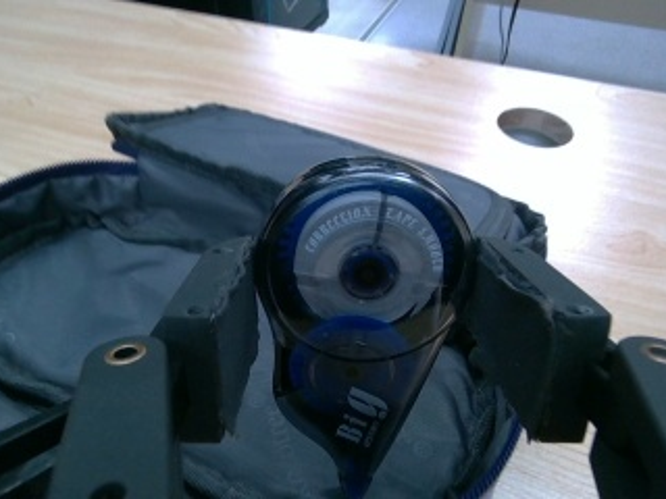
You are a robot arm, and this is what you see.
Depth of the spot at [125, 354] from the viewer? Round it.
Approximately 7 cm.

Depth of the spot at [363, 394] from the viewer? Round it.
Approximately 10 cm.

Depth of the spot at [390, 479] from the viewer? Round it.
Approximately 15 cm.

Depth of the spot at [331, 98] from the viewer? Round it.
Approximately 33 cm.

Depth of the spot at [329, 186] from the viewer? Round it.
Approximately 9 cm.

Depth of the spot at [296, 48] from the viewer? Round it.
Approximately 38 cm.

